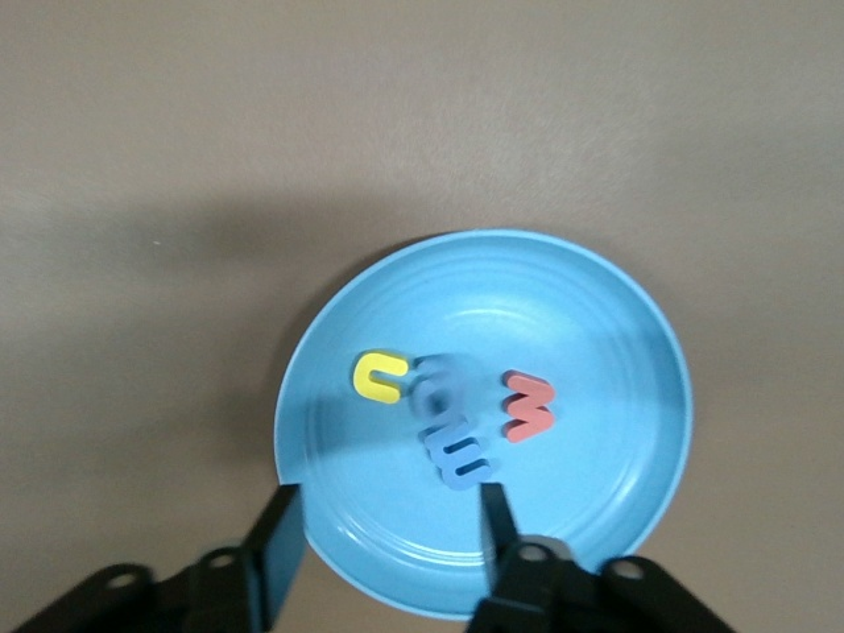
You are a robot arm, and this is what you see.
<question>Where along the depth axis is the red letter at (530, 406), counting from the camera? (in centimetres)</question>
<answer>I'd say 25.3 centimetres.</answer>
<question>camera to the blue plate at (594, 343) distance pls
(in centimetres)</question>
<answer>It's 25.1 centimetres away.</answer>
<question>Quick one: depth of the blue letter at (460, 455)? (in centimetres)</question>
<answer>I'd say 25.6 centimetres.</answer>
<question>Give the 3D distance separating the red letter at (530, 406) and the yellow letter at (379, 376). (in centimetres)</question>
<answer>It's about 7.6 centimetres.</answer>
